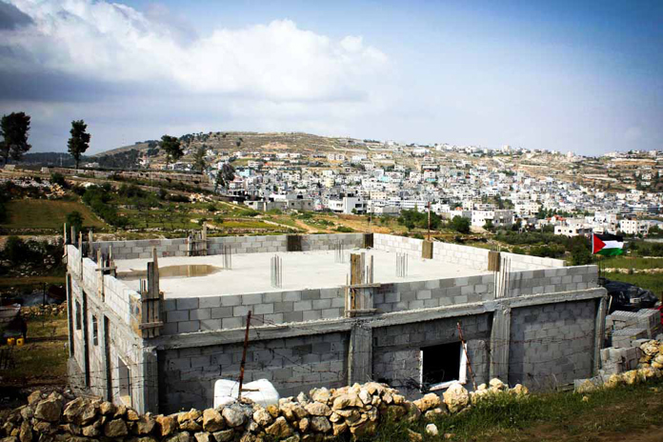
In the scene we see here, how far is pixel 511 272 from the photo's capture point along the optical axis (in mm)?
13859

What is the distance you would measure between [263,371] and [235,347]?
0.78m

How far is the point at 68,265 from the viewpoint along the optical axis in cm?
1844

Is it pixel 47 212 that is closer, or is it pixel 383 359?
pixel 383 359

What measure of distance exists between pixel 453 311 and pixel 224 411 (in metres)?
6.85

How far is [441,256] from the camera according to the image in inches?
806

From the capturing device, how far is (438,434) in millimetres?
9172

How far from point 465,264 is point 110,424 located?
562 inches

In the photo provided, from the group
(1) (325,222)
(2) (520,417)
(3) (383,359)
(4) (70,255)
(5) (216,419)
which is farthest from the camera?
(1) (325,222)

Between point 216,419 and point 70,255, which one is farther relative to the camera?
point 70,255

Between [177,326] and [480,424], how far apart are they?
588 cm

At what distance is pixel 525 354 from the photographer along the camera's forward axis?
14234 mm

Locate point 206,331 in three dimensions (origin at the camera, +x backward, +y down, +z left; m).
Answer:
(-10.43, 2.13, 2.42)

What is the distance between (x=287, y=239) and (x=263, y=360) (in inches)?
457

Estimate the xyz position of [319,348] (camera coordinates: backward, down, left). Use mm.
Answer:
(-11586, 2733, 256)

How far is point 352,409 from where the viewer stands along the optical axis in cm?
880

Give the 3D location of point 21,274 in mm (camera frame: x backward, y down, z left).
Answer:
(-40062, 3999, 23041)

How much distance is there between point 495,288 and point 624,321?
759cm

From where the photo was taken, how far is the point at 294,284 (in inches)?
579

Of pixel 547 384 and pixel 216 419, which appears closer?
pixel 216 419

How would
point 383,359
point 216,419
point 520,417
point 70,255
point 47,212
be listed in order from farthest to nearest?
point 47,212
point 70,255
point 383,359
point 520,417
point 216,419

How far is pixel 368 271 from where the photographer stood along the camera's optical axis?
1212cm

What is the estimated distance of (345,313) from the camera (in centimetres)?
1184
